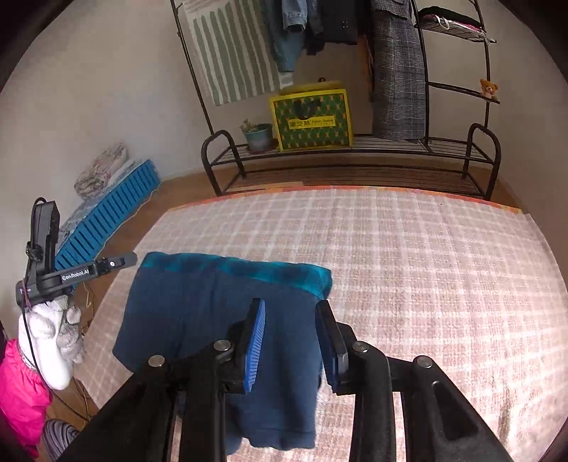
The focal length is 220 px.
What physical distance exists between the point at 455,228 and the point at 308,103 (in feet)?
2.37

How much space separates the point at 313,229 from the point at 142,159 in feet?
6.96

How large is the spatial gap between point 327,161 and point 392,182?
16.92 inches

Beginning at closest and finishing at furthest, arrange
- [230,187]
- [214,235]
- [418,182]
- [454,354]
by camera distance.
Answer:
[454,354] → [214,235] → [418,182] → [230,187]

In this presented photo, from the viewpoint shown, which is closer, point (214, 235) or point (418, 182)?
point (214, 235)

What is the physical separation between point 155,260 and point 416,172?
1250mm

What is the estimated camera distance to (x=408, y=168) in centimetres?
102.6

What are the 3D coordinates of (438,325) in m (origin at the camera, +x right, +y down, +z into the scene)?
(0.204, 0.107, 0.230)

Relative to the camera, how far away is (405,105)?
574 mm

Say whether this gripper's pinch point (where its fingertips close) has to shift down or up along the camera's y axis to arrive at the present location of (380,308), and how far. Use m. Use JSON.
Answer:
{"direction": "down", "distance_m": 0.049}

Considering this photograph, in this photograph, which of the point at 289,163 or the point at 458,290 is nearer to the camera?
the point at 458,290

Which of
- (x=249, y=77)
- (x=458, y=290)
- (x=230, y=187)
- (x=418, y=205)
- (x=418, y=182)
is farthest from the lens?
(x=230, y=187)

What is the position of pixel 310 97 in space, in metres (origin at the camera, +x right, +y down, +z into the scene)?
(0.091, -0.599, 0.730)

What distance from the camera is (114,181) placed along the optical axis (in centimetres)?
150.2

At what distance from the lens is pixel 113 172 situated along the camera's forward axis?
1.50 metres

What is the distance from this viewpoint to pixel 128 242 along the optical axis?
120.4cm

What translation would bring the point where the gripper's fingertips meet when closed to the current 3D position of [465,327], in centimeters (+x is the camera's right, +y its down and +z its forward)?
(24.5, 7.6, 8.2)

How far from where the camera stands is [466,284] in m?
0.26

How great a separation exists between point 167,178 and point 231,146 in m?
1.02

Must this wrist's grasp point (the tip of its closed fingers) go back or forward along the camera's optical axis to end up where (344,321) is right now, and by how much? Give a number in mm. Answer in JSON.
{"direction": "forward", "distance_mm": 145}

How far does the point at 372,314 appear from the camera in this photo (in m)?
0.27

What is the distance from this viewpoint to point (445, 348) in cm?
20.4

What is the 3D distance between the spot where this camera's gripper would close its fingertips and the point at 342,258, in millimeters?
241

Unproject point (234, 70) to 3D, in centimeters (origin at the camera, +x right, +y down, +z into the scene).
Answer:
(-24.0, -80.1, 73.8)

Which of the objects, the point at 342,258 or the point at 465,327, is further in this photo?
the point at 342,258

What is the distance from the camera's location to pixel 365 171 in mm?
1094

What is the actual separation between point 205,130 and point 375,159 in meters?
1.23
